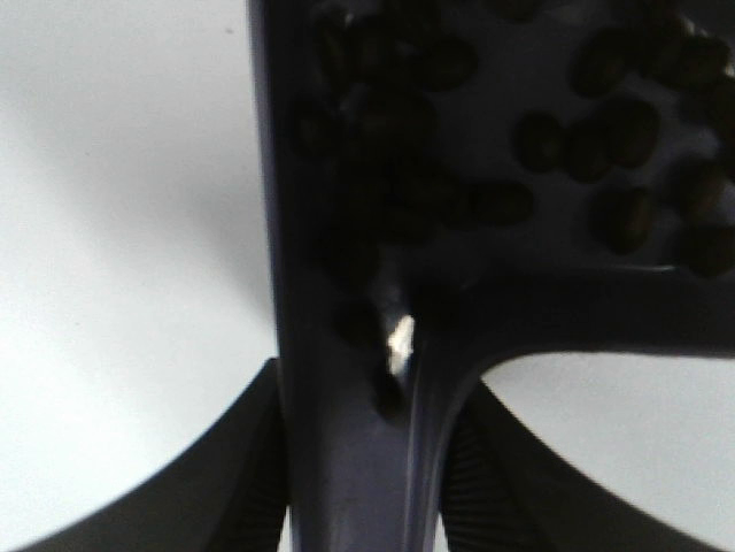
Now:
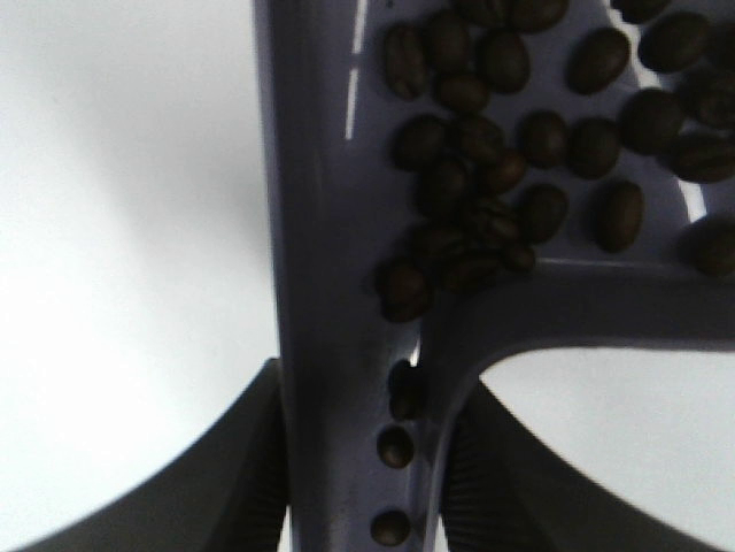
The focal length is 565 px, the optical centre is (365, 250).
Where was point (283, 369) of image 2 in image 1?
on the gripper
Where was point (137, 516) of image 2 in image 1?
on the gripper
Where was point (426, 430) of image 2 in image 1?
moved
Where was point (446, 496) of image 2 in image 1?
on the gripper
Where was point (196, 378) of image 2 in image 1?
hidden
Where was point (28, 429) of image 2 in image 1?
out of view
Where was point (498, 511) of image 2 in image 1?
on the gripper
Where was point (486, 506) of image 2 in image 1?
on the gripper
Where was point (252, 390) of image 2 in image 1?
on the gripper
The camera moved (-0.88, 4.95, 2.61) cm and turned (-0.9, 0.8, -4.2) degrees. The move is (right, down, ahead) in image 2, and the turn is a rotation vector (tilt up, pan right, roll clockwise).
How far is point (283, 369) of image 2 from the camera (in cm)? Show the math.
In image 1: it moves with the camera, so can't triangulate
Depth by eye ≈ 11.0 cm
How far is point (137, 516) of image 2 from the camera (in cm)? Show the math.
In image 1: it moves with the camera, so can't triangulate
Depth by eye ≈ 6.5 cm
